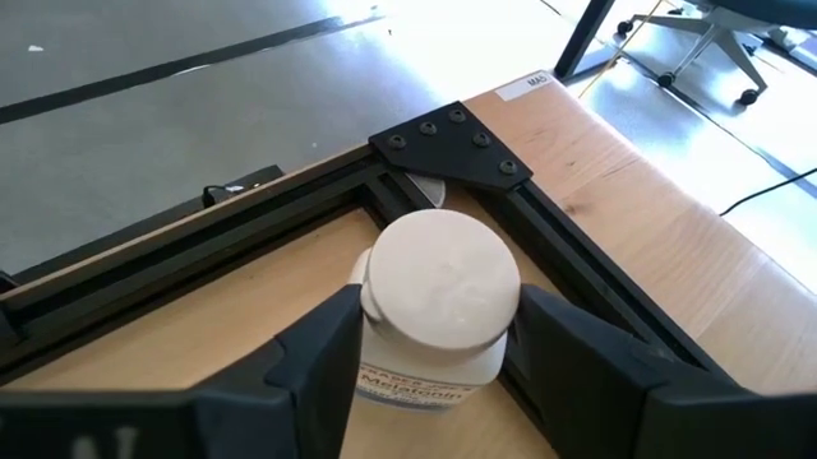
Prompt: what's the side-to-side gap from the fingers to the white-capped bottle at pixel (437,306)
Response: Left: 0.4 cm

